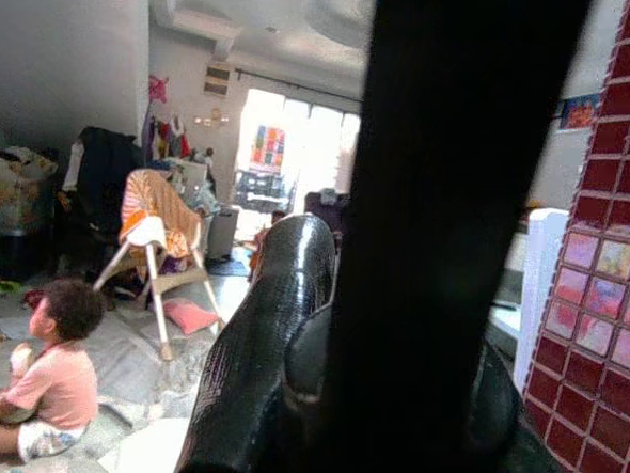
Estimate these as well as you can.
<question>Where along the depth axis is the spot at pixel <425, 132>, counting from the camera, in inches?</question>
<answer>About 2.0 in.</answer>
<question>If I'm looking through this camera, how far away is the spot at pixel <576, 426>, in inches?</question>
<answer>I'd estimate 22.5 in.</answer>
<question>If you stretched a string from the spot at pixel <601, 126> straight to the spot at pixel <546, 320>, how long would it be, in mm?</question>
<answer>Looks like 297 mm.</answer>
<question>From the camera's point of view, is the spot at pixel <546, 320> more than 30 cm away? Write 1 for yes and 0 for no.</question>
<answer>1</answer>
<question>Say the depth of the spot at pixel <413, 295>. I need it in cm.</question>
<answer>Roughly 5.5 cm from the viewpoint.</answer>
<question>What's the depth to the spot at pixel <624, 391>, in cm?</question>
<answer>Around 52.0 cm.</answer>
